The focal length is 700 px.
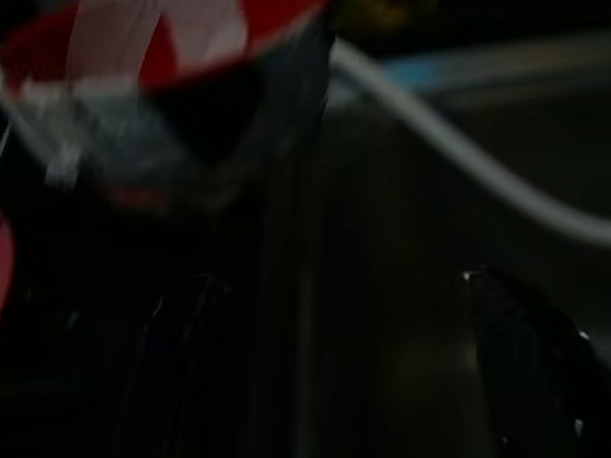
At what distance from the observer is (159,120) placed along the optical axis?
0.205 m

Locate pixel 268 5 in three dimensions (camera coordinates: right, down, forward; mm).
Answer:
(-16, -96, 294)

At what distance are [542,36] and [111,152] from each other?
28.1cm

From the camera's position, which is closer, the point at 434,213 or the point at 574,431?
the point at 574,431

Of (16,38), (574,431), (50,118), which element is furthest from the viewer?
(16,38)

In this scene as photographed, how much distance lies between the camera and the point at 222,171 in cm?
22.8

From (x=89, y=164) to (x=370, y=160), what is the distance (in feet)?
0.625

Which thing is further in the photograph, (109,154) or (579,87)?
(579,87)

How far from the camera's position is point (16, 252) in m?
0.232

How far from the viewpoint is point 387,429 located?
16.56 inches

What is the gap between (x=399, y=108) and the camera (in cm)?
38.3

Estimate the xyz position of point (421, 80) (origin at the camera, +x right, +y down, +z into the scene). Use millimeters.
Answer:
(65, -84, 392)

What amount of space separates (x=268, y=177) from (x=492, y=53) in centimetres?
20.4

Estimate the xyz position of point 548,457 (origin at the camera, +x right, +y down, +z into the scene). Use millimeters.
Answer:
(27, 25, 79)

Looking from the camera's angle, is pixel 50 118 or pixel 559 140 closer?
pixel 50 118

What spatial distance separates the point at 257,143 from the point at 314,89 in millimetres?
29

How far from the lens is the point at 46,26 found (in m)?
0.280

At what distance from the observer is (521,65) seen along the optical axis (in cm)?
39.0

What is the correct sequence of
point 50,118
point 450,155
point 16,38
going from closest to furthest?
1. point 50,118
2. point 16,38
3. point 450,155

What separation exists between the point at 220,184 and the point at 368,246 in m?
0.162

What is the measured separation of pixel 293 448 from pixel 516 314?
0.441 ft

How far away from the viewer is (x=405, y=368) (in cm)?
44.5

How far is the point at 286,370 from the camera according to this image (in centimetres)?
23.2
